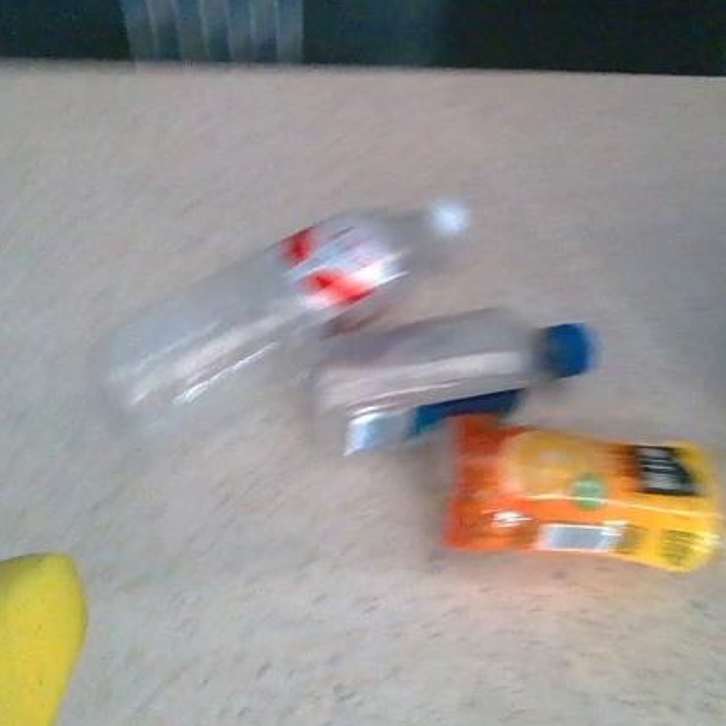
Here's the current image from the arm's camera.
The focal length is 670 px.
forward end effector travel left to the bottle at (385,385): 22 centimetres
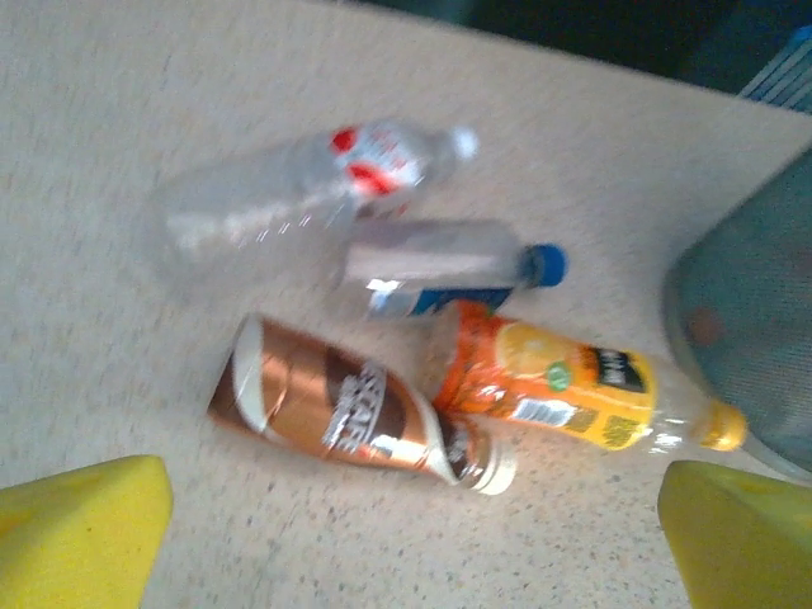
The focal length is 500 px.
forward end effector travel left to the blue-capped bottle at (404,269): 20 centimetres
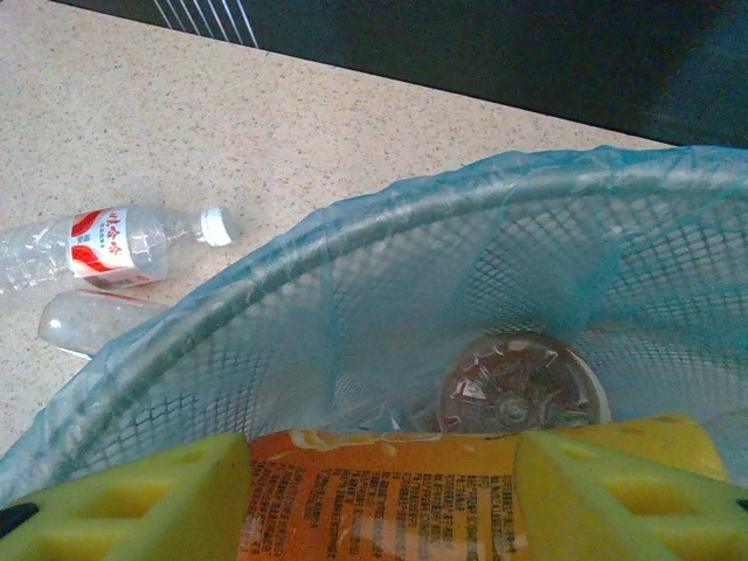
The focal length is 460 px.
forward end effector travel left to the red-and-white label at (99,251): 26 centimetres
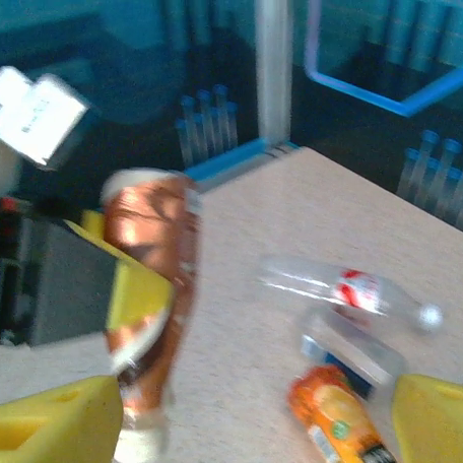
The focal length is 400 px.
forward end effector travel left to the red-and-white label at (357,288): 33 centimetres
